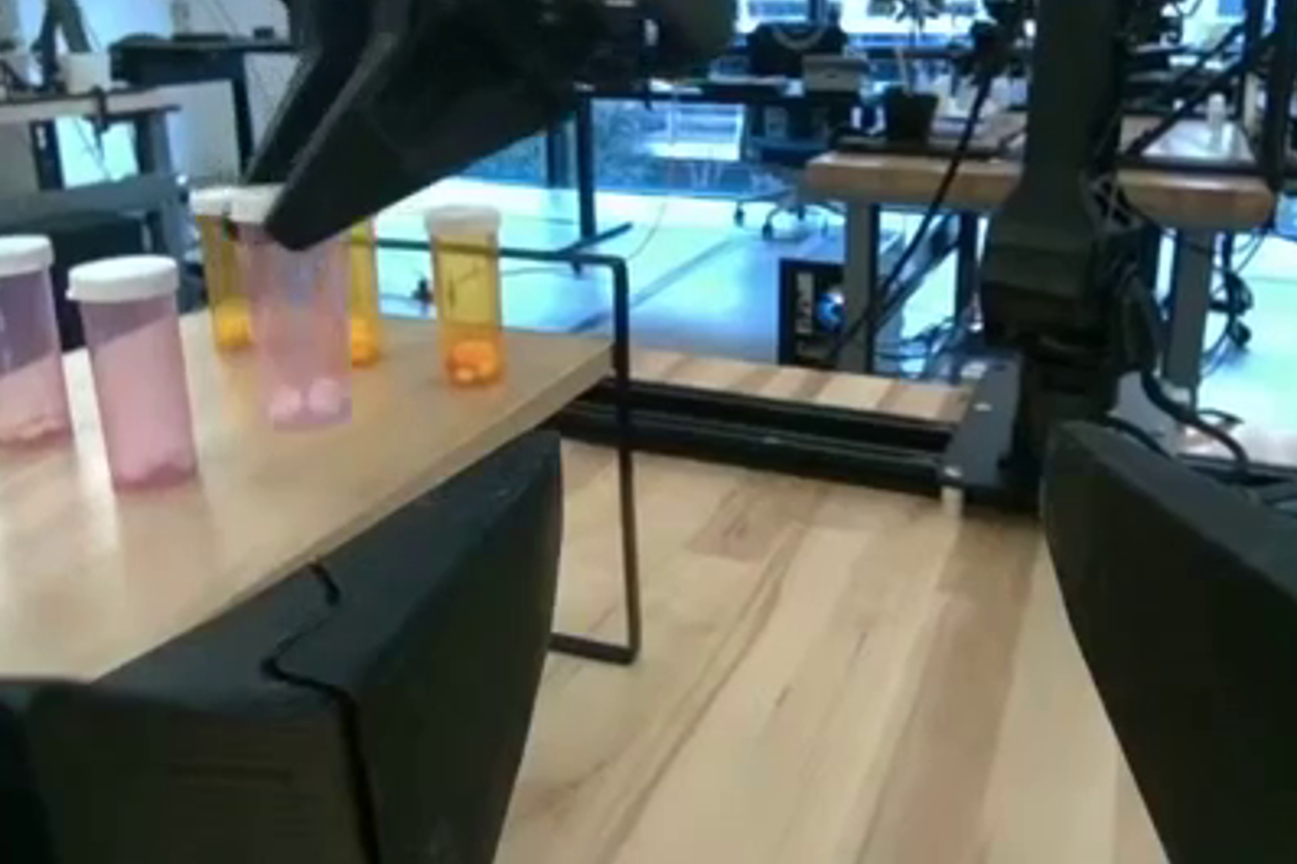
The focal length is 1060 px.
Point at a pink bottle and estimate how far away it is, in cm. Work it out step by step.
Position in the image: (122, 291)
Edges: (121, 258), (144, 488)
Size in pixels = sqrt((144 - 121)**2 + (488 - 258)**2) = 231 px
Actual size ~ 6.4 cm
Depth = focal length * actual size / size in pixels = 1060 * 6.4 / 231 = 29.4 cm
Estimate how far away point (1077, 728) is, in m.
0.414
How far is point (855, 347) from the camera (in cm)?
194.6
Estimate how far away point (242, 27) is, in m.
3.825
